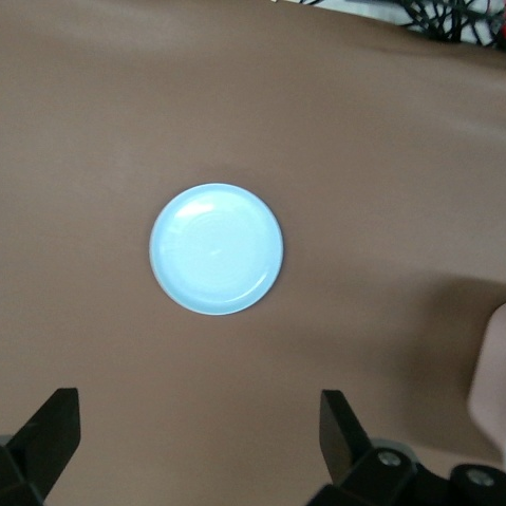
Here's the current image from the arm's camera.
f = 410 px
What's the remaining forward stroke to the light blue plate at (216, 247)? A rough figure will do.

About 43 cm.

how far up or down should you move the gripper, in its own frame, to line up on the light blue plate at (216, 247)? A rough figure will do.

4 cm up.

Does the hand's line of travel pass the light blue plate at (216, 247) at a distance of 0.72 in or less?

Nope

